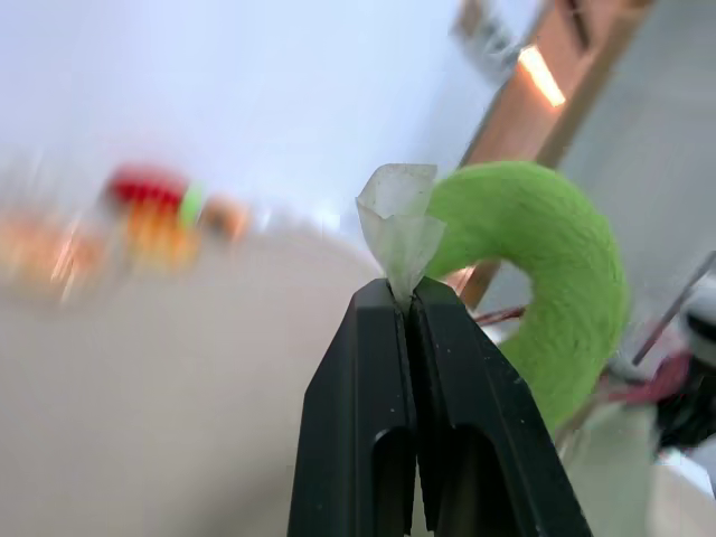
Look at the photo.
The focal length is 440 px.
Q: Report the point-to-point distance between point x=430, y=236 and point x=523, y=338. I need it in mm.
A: It comes to 34 millimeters.
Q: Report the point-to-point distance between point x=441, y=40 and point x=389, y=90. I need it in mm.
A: It comes to 164 millimeters.
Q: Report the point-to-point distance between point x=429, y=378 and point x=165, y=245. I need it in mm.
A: It comes to 472 millimeters.
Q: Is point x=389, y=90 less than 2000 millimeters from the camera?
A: yes
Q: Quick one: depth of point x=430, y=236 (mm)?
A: About 92 millimeters.
